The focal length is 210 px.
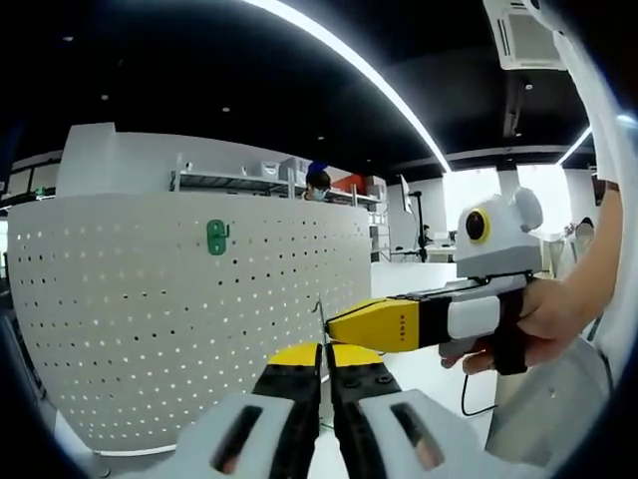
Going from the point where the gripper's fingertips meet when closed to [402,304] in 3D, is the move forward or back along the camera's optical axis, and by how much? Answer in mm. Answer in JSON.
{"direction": "back", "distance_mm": 27}

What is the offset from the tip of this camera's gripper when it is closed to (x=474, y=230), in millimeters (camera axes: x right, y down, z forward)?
(123, -61, 11)

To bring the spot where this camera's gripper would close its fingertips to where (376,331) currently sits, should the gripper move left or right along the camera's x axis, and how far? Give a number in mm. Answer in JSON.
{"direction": "right", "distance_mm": 30}

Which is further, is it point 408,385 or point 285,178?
point 285,178

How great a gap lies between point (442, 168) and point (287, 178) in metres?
4.20

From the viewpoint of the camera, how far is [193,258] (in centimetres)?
22.2

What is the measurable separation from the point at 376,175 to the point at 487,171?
320.1cm

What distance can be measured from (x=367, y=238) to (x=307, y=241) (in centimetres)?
20.2

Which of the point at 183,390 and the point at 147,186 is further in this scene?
the point at 147,186

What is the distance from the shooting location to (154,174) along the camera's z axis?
184.9 centimetres

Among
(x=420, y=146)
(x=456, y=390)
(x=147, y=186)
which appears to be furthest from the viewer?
(x=420, y=146)

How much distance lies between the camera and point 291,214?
13.29 inches

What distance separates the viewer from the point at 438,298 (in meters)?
0.10

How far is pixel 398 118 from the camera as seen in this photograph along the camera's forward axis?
2.82m

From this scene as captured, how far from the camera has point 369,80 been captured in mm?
1639

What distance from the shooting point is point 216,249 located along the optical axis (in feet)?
0.81

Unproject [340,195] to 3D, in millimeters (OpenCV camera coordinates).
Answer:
(298, -784, 3325)

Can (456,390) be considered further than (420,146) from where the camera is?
No

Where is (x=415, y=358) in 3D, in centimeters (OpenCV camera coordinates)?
(23.0, 28.2, 42.7)

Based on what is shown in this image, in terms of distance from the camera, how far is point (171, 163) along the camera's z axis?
2019 mm

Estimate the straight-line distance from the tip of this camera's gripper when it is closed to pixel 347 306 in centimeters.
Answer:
34.1

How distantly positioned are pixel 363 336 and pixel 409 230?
5.42m

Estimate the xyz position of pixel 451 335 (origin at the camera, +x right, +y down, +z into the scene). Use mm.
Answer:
(68, 48, 89)

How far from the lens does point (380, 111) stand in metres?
2.65

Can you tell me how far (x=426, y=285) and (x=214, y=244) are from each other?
1.14 meters

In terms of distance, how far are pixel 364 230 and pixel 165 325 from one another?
446 mm

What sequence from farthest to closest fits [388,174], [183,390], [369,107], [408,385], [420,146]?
[388,174], [420,146], [369,107], [408,385], [183,390]
